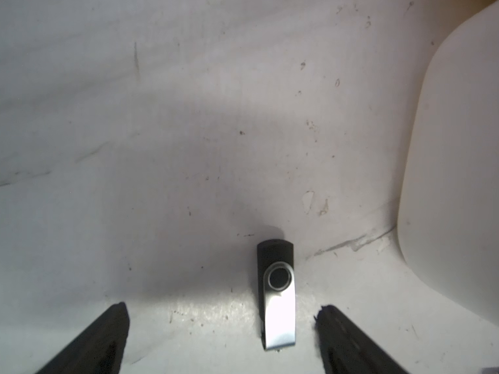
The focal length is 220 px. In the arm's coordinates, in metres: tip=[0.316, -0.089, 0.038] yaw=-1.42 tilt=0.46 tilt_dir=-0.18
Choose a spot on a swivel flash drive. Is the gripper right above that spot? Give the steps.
Swivel flash drive: pixel (277, 294)
Where the gripper would land: (219, 291)
Gap right in the picture ≈ 0.029 m
Gap up in the picture ≈ 0.002 m
Picture right, in the arm's axes = (cos(yaw), sin(yaw)) = (cos(-1.42), sin(-1.42)) = (0.150, -0.989)
Picture up, in the arm's axes = (-sin(yaw), cos(yaw)) = (0.989, 0.150)
Move = gap right × picture right + gap up × picture up = 0.029 × (0.150, -0.989) + 0.002 × (0.989, 0.150) = (0.006, -0.028) m
Target = tip + move = (0.316, -0.089) + (0.006, -0.028) = (0.322, -0.117) m
Length of the move = √(0.006² + (-0.028)²) = 0.029 m
Lined up (within 0.02 m)? 0.029 ≥ 0.02, so no
